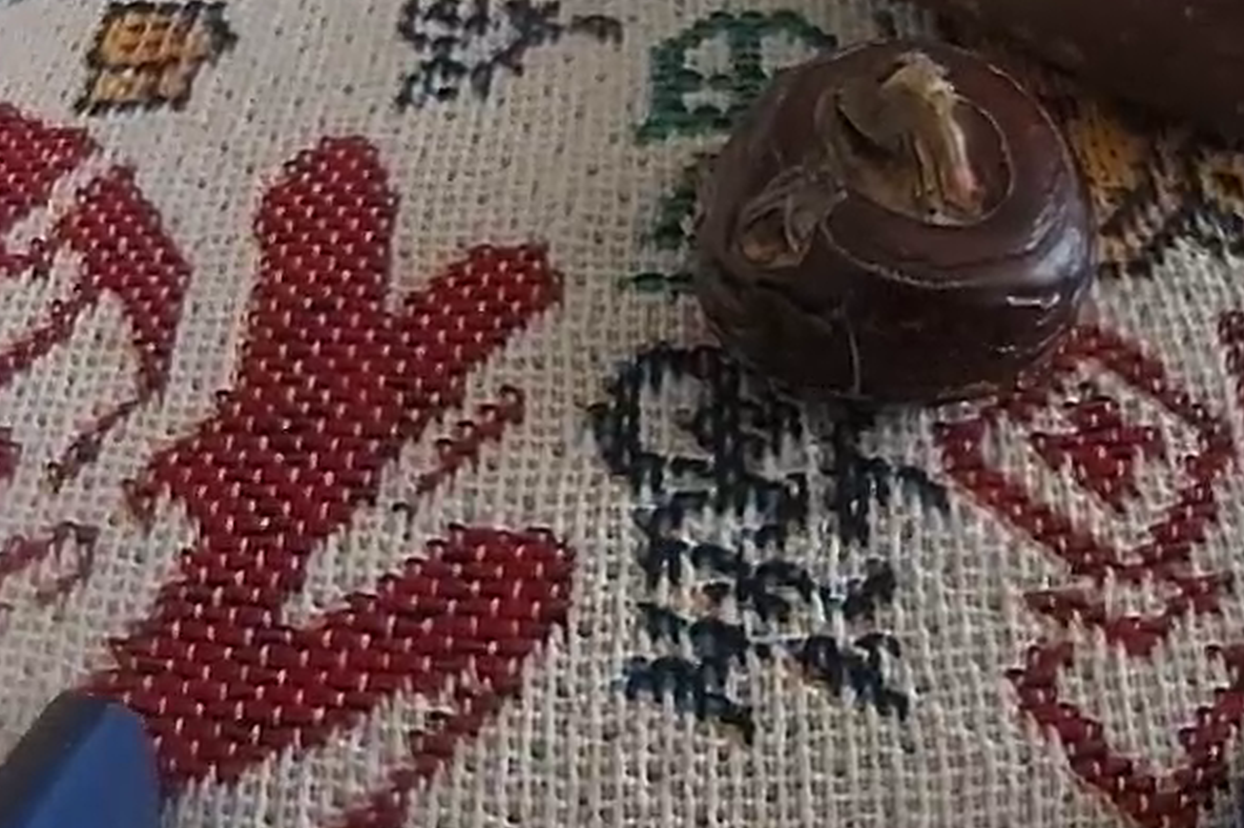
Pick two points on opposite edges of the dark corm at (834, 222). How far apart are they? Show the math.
Real size ≈ 4.0 cm
Endpoints: (694, 222), (1091, 222)
Size in the image = 1091 − 694 = 397 px
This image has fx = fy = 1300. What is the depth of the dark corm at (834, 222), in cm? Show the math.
Distance from the camera = focal length × real size / size in the image = 1300 × 4.0 / 397 = 13.1 cm
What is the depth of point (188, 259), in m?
0.147
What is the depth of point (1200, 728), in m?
0.113
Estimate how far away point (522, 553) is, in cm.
12.5
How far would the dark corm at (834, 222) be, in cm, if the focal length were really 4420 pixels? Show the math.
Distance from the camera = focal length × real size / size in the image = 4420 × 4.0 / 397 = 44.5 cm
